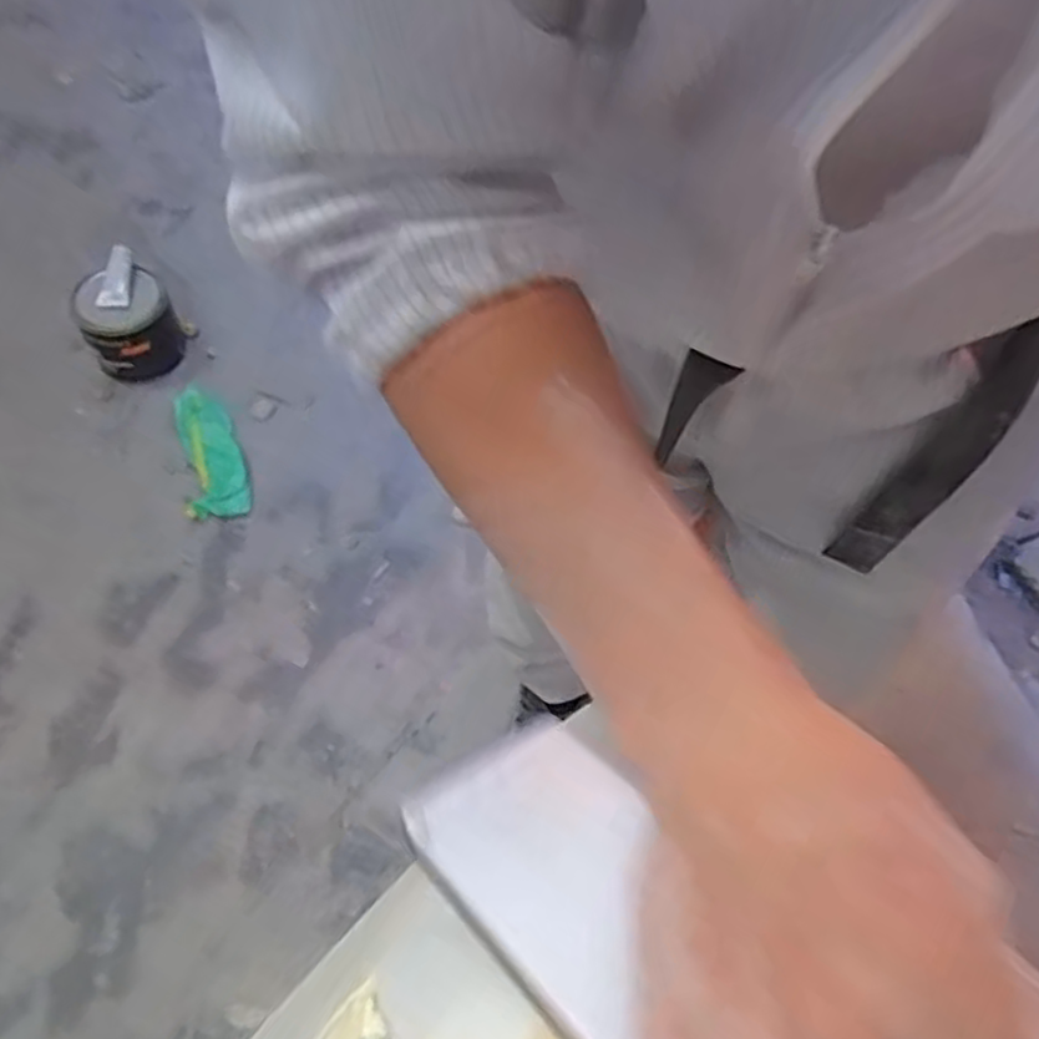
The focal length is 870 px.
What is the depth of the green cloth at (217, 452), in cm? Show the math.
Opposite edges: (198, 387), (218, 518)
Real size ≈ 22.4 cm
Apparent size = sqrt((218 - 198)^2 + (518 - 387)^2) = 133 px
Depth = focal length * real size / apparent size = 870 * 22.4 / 133 = 146.5 cm
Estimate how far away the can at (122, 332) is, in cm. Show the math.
Opposite edges: (100, 272), (153, 379)
Real size ≈ 20.9 cm
Apparent size = sqrt((153 - 100)^2 + (379 - 272)^2) = 119 px
Depth = focal length * real size / apparent size = 870 * 20.9 / 119 = 152.8 cm
